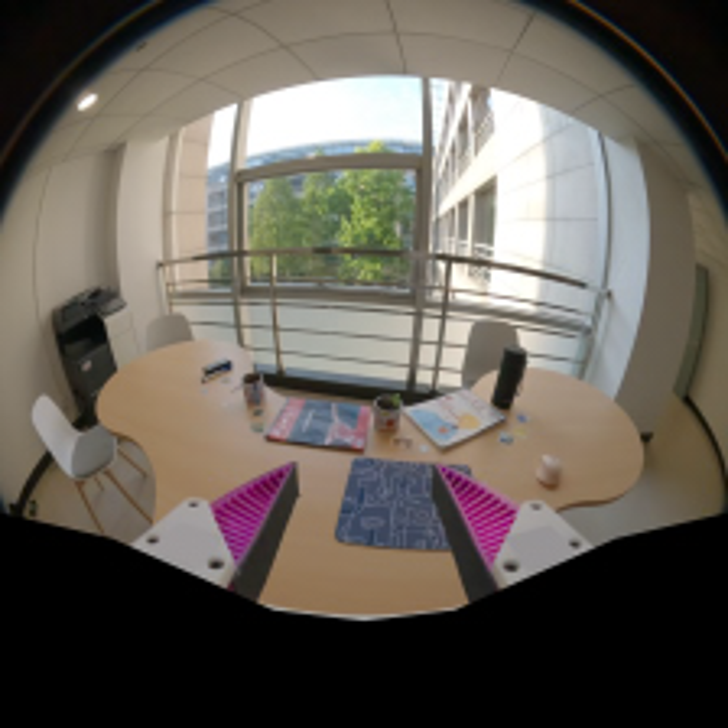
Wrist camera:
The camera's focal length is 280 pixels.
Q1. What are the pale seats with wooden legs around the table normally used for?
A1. sitting on

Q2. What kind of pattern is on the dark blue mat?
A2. pale maze-like lines

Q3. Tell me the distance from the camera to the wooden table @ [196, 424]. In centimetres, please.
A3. 78

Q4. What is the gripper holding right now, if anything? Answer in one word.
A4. nothing

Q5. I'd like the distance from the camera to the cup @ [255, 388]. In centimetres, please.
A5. 87

